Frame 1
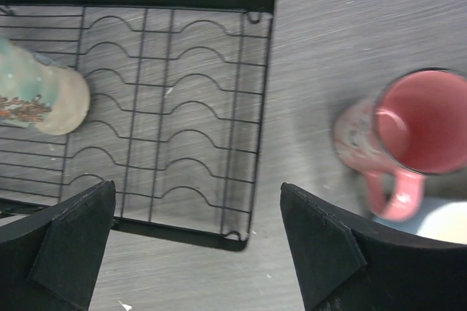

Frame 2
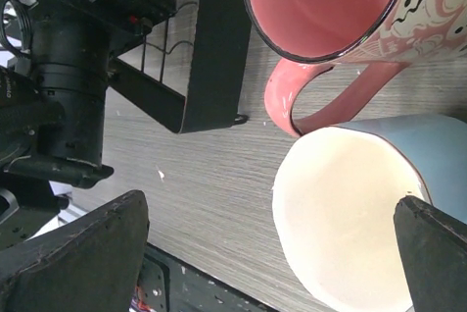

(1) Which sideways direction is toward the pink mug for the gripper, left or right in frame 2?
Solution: Right
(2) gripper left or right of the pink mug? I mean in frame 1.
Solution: Left
